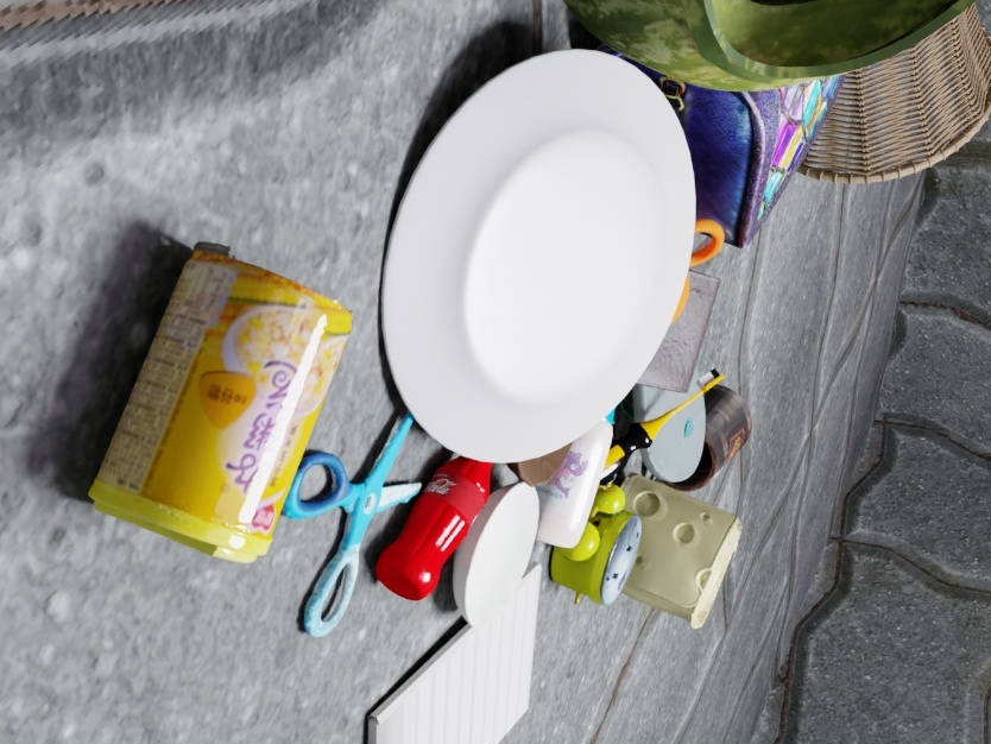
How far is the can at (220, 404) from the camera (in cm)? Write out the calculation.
Edge pixels: (281, 277), (170, 539)
Actual size across the view ≈ 10.7 cm
Size in the image = √((281 − 170)² + (539 − 277)²) = 285 px
Focal length ≈ 1090 px
Distance from the camera = focal length × actual size ÷ size in the image = 1090 × 10.7 ÷ 285 = 40.9 cm
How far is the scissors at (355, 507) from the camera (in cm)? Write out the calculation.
Edge pixels: (412, 425), (301, 609)
Actual size across the view ≈ 11.3 cm
Size in the image = √((412 − 301)² + (609 − 425)²) = 215 px
Distance from the camera = focal length × actual size ÷ size in the image = 1090 × 11.3 ÷ 215 = 57.3 cm
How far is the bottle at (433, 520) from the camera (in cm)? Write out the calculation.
Edge pixels: (474, 460), (395, 594)
Actual size across the view ≈ 9.3 cm
Size in the image = √((474 − 395)² + (594 − 460)²) = 156 px
Distance from the camera = focal length × actual size ÷ size in the image = 1090 × 9.3 ÷ 156 = 65.0 cm
